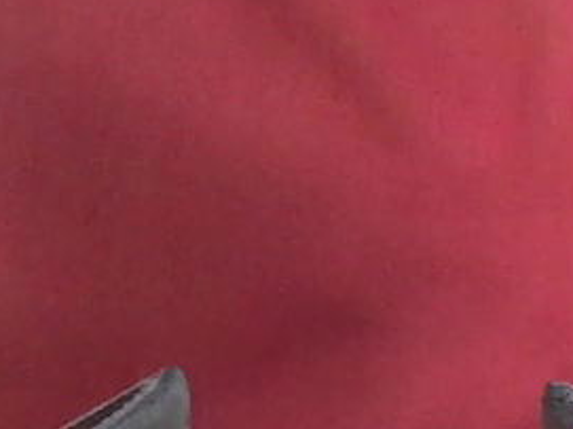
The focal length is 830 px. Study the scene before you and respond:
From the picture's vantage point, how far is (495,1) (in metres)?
0.226

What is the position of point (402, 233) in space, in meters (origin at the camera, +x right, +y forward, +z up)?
(0.032, 0.224, -0.005)

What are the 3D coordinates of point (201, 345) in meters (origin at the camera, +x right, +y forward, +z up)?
(-0.021, 0.208, -0.033)

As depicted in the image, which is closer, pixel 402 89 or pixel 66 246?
pixel 66 246

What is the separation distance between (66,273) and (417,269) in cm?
9.2

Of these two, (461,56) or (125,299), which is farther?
(461,56)

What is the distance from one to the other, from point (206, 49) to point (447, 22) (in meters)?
0.065

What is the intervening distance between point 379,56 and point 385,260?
5.4 centimetres

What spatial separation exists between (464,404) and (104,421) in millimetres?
146

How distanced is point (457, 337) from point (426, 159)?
2.08 inches

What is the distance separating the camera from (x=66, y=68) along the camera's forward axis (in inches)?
7.47

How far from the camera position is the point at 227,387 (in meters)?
0.212

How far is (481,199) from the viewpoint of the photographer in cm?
23.2

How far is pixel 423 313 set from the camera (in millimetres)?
229

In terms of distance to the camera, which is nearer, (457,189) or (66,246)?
(66,246)

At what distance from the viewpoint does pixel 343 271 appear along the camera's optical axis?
0.719 feet

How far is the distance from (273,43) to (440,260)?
0.075 meters

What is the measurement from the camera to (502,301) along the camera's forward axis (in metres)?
0.239

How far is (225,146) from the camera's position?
204 mm

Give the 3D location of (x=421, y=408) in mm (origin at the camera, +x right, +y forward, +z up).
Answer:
(39, 234, -56)

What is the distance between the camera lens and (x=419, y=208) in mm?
225
